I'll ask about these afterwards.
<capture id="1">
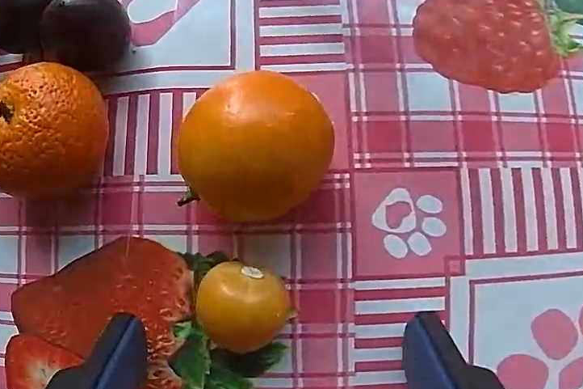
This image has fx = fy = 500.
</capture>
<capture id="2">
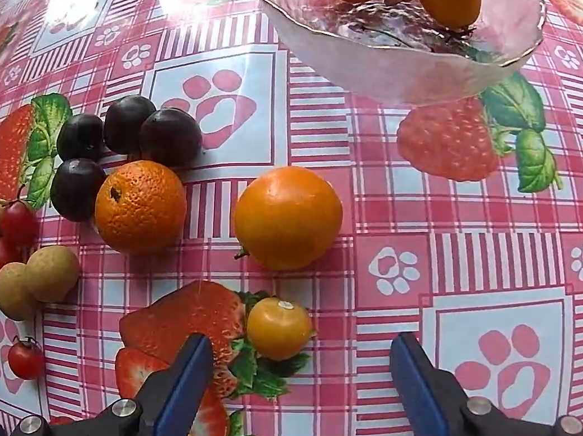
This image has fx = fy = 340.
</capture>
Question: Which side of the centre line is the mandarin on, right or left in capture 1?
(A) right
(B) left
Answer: (B)

